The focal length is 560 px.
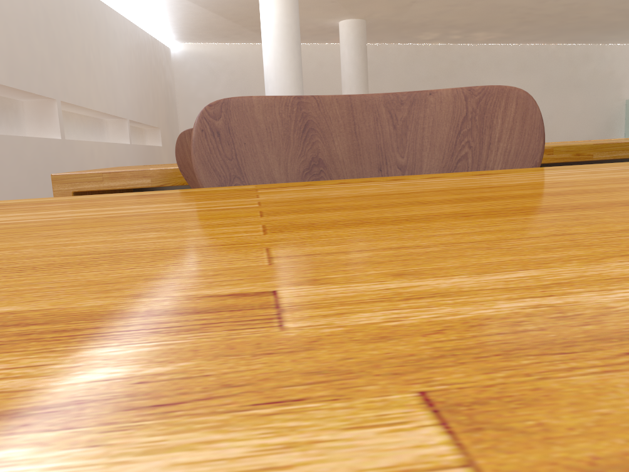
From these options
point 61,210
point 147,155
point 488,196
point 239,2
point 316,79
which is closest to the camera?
point 488,196

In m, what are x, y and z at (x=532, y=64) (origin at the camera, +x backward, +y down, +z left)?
(-10.79, -3.34, -4.24)

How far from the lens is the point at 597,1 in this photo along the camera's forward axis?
8042mm

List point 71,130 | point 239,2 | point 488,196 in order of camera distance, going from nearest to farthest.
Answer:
point 488,196
point 71,130
point 239,2

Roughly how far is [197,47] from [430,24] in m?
4.13

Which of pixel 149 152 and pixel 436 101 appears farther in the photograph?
pixel 149 152

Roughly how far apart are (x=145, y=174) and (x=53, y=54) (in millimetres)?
2832

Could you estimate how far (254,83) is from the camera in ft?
33.6

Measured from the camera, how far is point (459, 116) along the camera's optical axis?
621 millimetres

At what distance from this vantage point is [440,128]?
0.62 metres

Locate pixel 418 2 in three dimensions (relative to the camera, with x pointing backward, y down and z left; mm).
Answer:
(-7962, -3349, -1494)

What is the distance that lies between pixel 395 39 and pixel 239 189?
10.5 meters

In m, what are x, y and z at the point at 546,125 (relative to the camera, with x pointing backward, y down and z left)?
(-11.00, -2.20, -4.60)

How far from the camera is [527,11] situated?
855 cm

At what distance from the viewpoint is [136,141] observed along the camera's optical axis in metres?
7.33

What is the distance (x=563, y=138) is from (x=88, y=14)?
9399 mm

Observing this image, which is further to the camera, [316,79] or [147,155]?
[316,79]

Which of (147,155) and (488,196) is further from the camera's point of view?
(147,155)

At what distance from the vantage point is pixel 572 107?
1101 centimetres

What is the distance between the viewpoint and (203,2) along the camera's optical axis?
7.37m

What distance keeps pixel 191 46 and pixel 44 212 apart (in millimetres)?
10509

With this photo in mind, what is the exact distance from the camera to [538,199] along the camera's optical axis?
0.24m

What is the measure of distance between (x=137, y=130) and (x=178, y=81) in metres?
2.95
